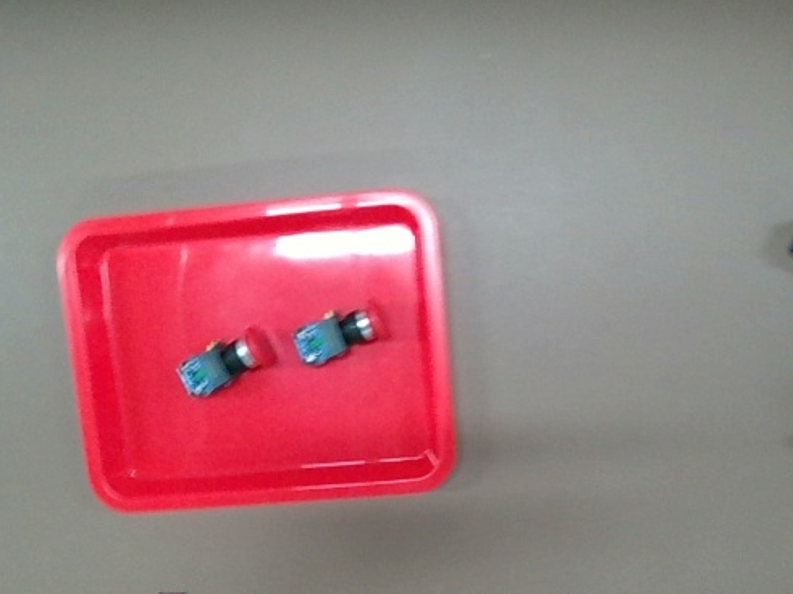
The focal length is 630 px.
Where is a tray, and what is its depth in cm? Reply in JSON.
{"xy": [159, 284], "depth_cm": 57.3}
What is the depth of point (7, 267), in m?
0.578
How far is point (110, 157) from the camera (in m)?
0.563
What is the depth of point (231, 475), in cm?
59.1
